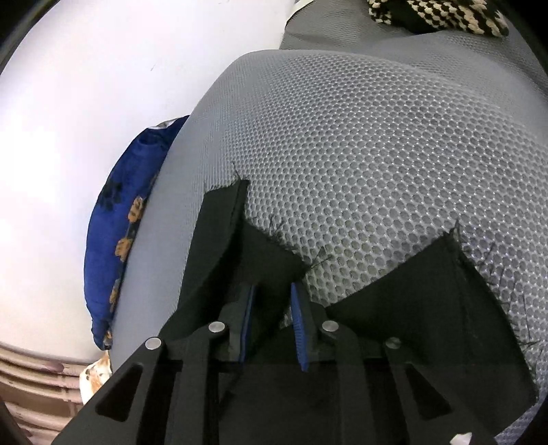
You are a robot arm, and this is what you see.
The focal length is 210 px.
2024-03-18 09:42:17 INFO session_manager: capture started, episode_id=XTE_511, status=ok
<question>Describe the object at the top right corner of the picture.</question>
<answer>It is a black item with a tan and black leopard-like print.</answer>
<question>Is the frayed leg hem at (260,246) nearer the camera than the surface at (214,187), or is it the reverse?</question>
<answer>the frayed leg hem at (260,246)</answer>
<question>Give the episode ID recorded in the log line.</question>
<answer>The episode ID is XTE_511.</answer>
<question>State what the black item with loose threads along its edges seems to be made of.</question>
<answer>It seems to be made of woven fabric.</answer>
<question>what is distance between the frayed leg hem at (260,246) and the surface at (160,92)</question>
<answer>375 mm</answer>
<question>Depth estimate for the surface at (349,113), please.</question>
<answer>112 mm</answer>
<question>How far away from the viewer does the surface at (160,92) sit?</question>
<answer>291 mm</answer>
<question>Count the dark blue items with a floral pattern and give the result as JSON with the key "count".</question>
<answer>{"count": 1}</answer>
